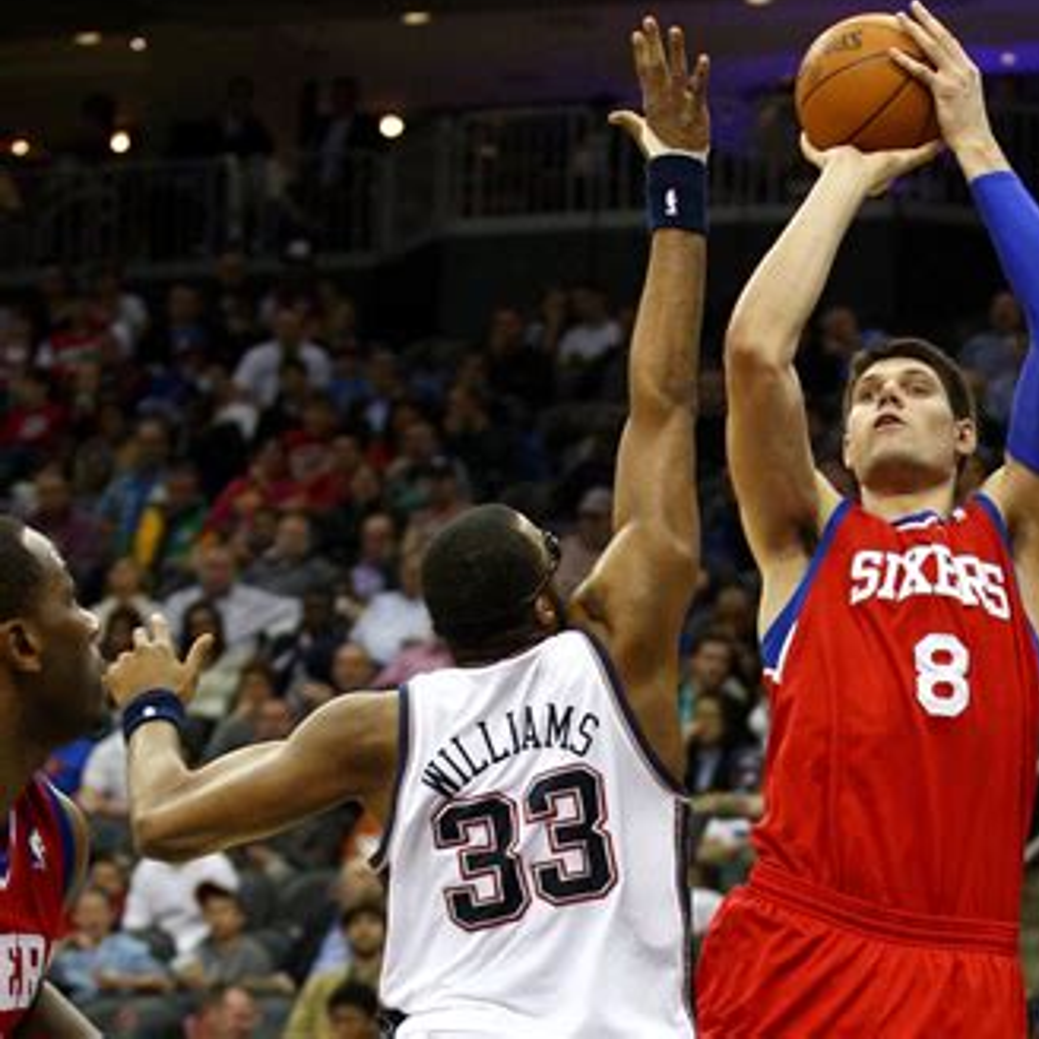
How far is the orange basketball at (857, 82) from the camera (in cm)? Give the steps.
Endpoints: (794, 98), (932, 99)
Physical size ≈ 25.8 cm
Size in the image = √((932 − 794)² + (99 − 98)²) = 138 px
Focal length ≈ 3480 px
Distance = focal length × physical size ÷ size in the image = 3480 × 25.8 ÷ 138 = 650.6 cm
